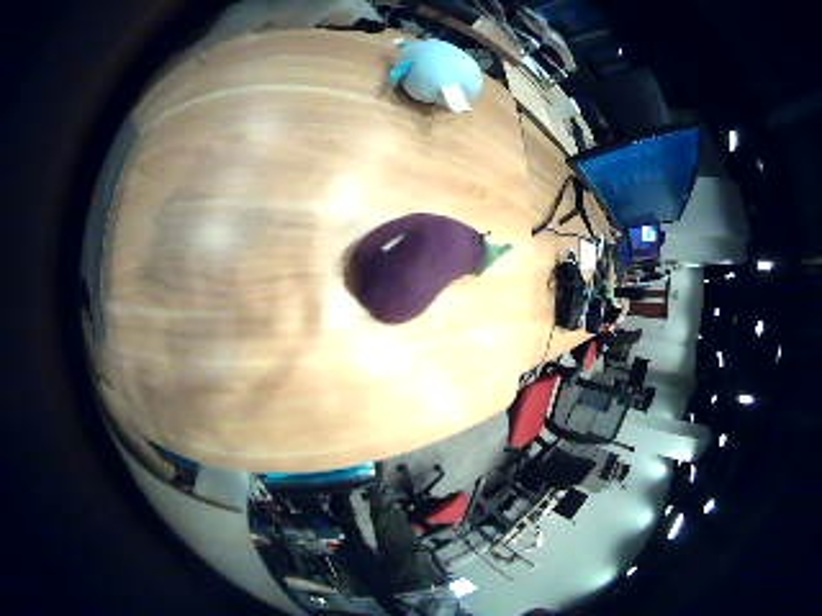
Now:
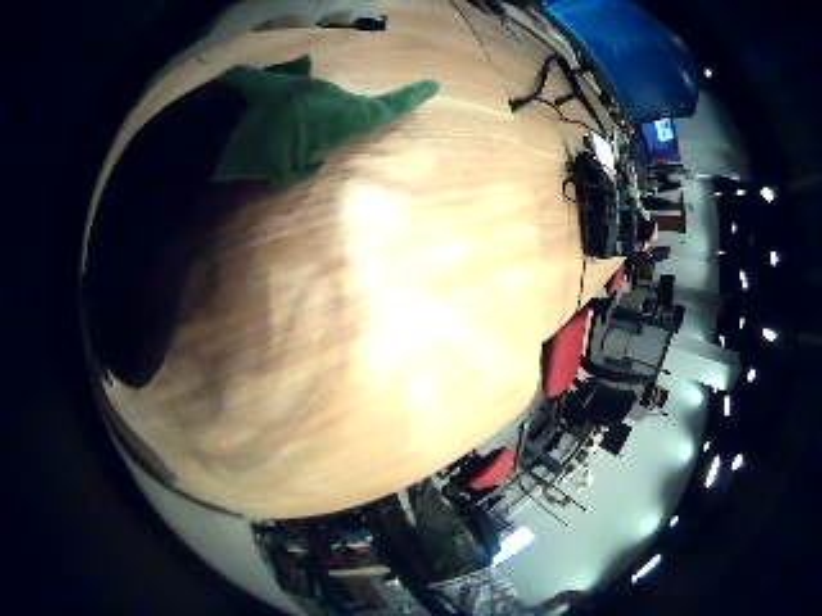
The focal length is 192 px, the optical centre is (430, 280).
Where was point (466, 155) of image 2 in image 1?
[509, 270]
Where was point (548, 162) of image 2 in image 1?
[541, 266]
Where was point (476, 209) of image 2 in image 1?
[507, 293]
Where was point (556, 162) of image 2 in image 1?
[546, 267]
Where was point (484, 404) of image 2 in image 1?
[491, 389]
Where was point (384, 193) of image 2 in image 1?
[483, 282]
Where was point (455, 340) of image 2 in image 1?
[490, 345]
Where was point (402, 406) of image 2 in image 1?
[463, 372]
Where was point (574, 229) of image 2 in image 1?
[550, 308]
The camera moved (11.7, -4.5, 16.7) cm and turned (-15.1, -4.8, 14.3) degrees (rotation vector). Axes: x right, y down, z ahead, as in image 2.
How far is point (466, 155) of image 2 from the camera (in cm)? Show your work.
Same point in image 1: (509, 270)
Lens distortion: too large to triangulate
Depth by eye: about 11.6 cm
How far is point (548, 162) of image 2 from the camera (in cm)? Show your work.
Same point in image 1: (541, 266)
Lens distortion: too large to triangulate
Depth by eye: about 23.0 cm
